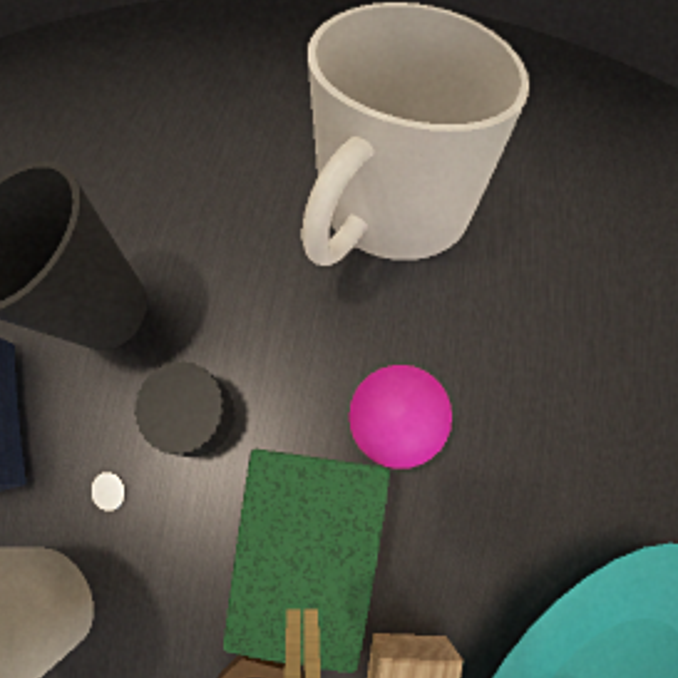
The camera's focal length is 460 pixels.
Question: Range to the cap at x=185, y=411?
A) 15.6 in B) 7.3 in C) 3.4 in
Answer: B

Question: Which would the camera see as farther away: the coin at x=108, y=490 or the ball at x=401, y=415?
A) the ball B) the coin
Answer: B

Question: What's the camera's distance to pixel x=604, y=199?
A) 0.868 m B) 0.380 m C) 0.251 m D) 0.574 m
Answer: C

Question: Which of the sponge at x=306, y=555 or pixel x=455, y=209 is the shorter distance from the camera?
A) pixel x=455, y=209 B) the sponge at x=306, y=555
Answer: B

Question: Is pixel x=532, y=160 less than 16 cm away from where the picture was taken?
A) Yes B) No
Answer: B

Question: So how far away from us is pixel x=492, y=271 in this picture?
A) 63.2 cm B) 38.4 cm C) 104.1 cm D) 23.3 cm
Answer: D

